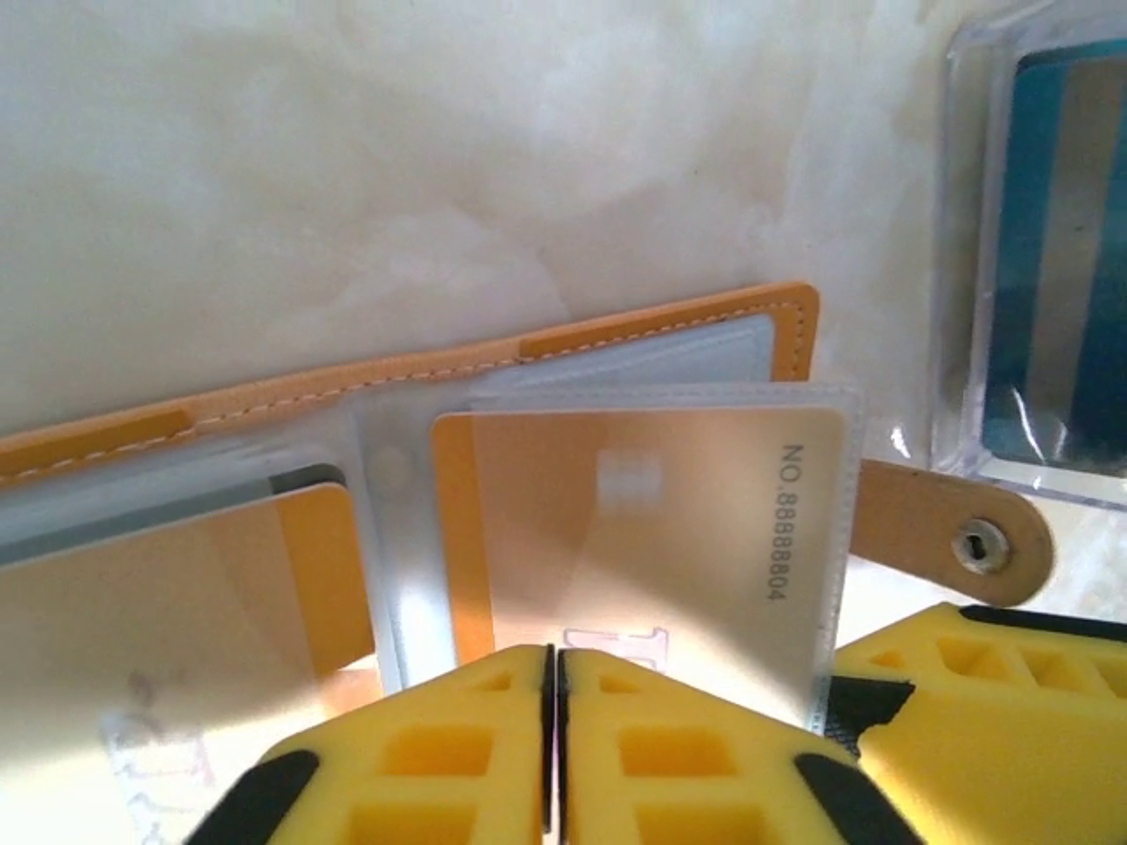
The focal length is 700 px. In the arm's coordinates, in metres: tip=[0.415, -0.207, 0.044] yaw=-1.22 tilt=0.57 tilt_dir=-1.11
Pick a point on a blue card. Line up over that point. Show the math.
Blue card: pixel (1057, 264)
Going straight down, the gripper lands at: (528, 648)
Gap right in the image ≈ 0.119 m
Gap up in the image ≈ 0.045 m
Image right, in the arm's axes = (cos(yaw), sin(yaw)) = (cos(-1.22), sin(-1.22)) = (0.344, -0.939)
Image up, in the arm's axes = (-sin(yaw), cos(yaw)) = (0.939, 0.344)
Move = gap right * image right + gap up * image up = 0.119 * (0.344, -0.939) + 0.045 * (0.939, 0.344) = (0.083, -0.096) m
Target = tip + move = (0.415, -0.207) + (0.083, -0.096) = (0.498, -0.303) m
Length of the move = sqrt(0.083^2 + (-0.096)^2) = 0.127 m
Lined up before moving (within 0.02 m)? 0.127 >= 0.02, so no
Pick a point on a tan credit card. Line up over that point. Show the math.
Tan credit card: pixel (652, 529)
Going straight down, the gripper lands at: (528, 648)
Gap right in the image ≈ 0.014 m
Gap up in the image ≈ 0.020 m
Image right, in the arm's axes = (cos(yaw), sin(yaw)) = (cos(-1.22), sin(-1.22)) = (0.344, -0.939)
Image up, in the arm's axes = (-sin(yaw), cos(yaw)) = (0.939, 0.344)
Move = gap right * image right + gap up * image up = 0.014 * (0.344, -0.939) + 0.020 * (0.939, 0.344) = (0.024, -0.006) m
Target = tip + move = (0.415, -0.207) + (0.024, -0.006) = (0.439, -0.213) m
Length of the move = sqrt(0.024^2 + (-0.006)^2) = 0.025 m
Lined up before moving (within 0.02 m)? 0.025 >= 0.02, so no
